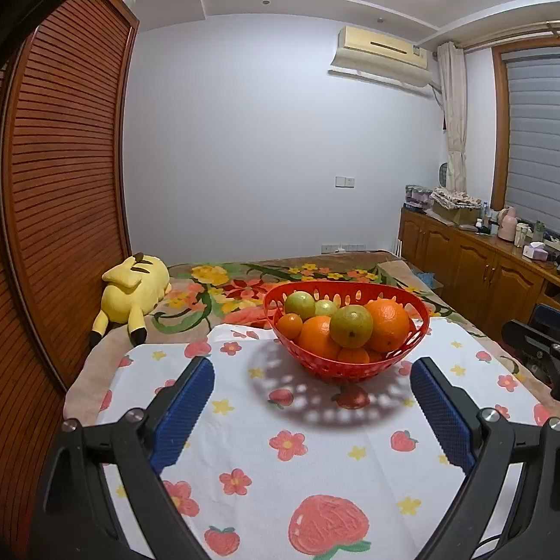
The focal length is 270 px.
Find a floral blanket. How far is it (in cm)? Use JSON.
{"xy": [211, 294], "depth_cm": 115.3}
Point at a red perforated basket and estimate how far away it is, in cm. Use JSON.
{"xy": [331, 370], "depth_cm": 31.1}
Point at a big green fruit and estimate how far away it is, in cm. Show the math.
Pixel: (352, 322)
Endpoints: (329, 326), (372, 326)
Size in pixels = 372 - 329 = 43 px
True size ≈ 5.5 cm
Depth = focal length * true size / size in pixels = 270 * 5.5 / 43 = 34.5 cm
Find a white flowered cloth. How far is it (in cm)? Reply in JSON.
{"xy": [294, 465], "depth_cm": 24.5}
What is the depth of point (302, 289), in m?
0.47
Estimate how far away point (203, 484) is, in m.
0.21
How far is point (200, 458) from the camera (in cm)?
23.6
